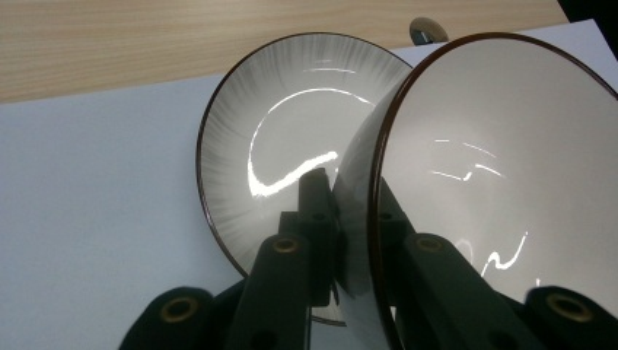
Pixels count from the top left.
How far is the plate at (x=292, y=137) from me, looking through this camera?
Approx. 21 cm.
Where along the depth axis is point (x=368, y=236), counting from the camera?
Approx. 7 cm.
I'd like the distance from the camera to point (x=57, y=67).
Approx. 20 cm.
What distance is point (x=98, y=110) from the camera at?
Approx. 18 cm.
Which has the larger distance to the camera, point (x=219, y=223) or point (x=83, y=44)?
Point (x=83, y=44).
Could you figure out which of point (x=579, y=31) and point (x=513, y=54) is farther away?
Point (x=579, y=31).
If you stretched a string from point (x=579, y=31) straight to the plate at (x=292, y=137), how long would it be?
Approx. 39 cm.
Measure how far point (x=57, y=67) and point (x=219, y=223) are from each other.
Approx. 16 cm.
